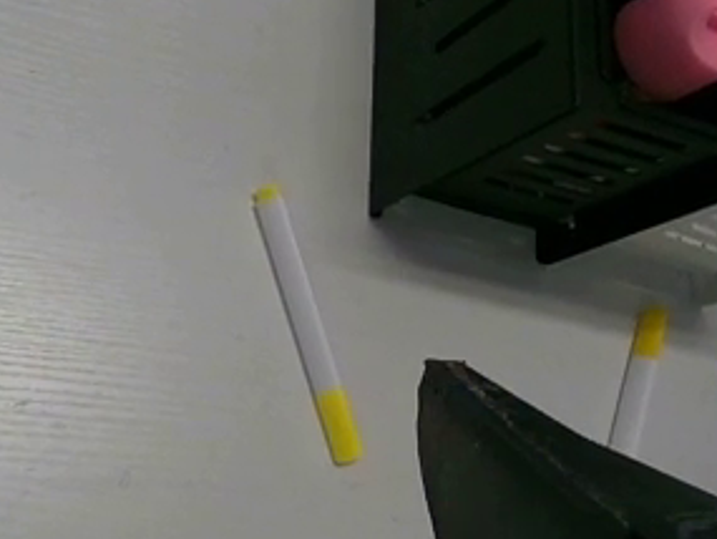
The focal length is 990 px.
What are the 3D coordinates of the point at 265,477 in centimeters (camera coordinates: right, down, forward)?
(-3.8, 8.4, 40.2)

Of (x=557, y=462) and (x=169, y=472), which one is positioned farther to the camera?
(x=169, y=472)

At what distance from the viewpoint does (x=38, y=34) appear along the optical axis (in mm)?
395

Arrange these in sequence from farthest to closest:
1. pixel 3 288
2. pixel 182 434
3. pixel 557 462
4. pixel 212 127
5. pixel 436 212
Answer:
1. pixel 436 212
2. pixel 212 127
3. pixel 182 434
4. pixel 3 288
5. pixel 557 462

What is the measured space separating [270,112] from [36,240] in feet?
0.426

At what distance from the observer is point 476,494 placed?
0.124m

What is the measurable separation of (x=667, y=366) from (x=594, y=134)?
19.3 centimetres

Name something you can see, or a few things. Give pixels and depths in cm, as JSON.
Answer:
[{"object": "organisers", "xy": [494, 8], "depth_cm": 41.9}]

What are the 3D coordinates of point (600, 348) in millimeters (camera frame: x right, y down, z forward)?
(118, 40, 525)

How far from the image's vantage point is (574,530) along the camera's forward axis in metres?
0.094

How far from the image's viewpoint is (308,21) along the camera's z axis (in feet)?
1.562

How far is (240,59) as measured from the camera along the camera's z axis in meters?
0.448

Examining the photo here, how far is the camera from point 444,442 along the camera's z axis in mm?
138

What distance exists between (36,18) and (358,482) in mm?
238

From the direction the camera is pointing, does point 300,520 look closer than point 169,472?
No

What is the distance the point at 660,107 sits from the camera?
15.22 inches

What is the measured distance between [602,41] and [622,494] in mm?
305

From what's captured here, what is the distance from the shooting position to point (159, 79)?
16.61 inches
